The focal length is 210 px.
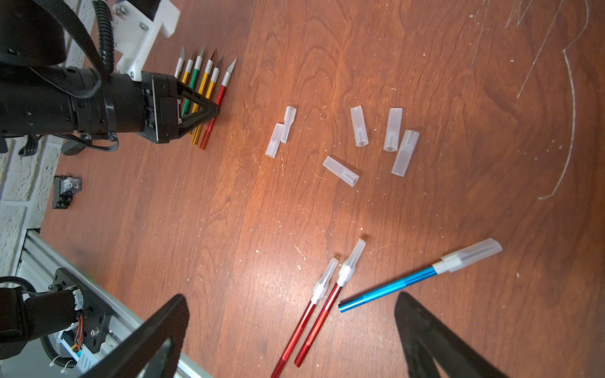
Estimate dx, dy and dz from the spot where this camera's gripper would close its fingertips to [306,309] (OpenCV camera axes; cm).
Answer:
(1.5, 7.3, 13.2)

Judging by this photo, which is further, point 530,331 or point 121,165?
point 121,165

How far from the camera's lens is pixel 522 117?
6.95 inches

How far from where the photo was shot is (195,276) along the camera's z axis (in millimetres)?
298

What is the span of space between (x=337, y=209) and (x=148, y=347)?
0.627 feet

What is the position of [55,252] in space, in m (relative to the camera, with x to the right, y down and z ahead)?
(-0.515, 0.137, 0.462)

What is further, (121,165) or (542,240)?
(121,165)

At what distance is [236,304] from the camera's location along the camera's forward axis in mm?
266

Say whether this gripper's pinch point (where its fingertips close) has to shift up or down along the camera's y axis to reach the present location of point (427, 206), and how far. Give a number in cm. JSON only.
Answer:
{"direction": "up", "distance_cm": 3.2}

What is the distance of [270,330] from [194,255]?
142mm

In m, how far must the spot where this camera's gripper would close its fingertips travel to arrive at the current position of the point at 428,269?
0.150

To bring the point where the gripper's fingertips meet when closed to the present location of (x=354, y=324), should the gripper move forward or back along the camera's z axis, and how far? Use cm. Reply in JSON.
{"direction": "forward", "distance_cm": 11.5}

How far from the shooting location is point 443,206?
0.192m

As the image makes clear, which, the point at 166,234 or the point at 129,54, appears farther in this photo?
the point at 166,234

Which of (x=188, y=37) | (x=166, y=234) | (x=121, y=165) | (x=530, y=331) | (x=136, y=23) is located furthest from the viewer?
(x=121, y=165)

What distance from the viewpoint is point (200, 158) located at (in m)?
0.319

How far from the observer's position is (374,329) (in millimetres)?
203

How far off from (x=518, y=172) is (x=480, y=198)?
33mm

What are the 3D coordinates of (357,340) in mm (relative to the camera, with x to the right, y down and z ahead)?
(64, 141, 207)

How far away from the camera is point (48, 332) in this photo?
0.342 metres

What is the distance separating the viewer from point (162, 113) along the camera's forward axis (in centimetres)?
24.0

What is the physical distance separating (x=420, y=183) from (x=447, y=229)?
0.044 meters

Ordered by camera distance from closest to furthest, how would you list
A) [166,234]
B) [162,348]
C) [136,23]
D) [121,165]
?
1. [162,348]
2. [136,23]
3. [166,234]
4. [121,165]

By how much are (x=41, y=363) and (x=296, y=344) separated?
21.72 inches

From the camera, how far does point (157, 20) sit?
0.754 feet

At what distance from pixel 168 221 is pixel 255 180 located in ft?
0.548

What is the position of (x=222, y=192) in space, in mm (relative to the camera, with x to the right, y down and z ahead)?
(-96, 10, 295)
